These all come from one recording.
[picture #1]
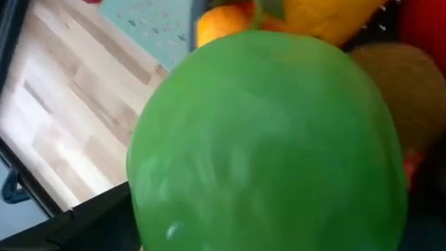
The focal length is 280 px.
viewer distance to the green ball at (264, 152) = 62 mm.
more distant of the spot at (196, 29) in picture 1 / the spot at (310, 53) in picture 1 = The spot at (196, 29) in picture 1.
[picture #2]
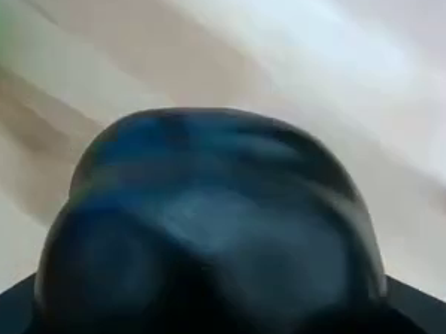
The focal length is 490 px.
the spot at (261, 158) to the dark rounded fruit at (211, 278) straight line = 18 mm.
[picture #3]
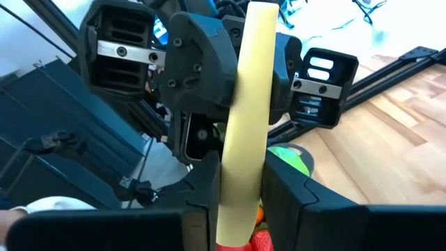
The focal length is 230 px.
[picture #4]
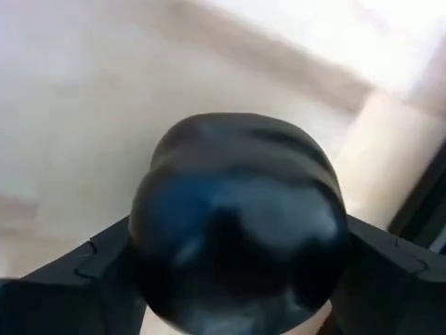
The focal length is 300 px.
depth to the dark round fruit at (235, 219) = 63 mm.
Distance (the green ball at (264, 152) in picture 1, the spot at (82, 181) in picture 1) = 517 mm.
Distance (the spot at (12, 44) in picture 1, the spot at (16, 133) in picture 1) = 170 mm.
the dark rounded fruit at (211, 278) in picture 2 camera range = 59 mm.
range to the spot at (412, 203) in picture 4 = 140 mm.
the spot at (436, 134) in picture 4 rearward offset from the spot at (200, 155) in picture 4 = 62 mm.
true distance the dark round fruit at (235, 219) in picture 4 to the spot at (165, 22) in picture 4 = 60 mm.
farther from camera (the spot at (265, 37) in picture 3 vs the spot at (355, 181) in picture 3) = The spot at (355, 181) in picture 3.
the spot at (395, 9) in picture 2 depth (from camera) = 257 mm.
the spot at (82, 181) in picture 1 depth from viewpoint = 501 mm.
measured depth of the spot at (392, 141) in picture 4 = 125 mm.
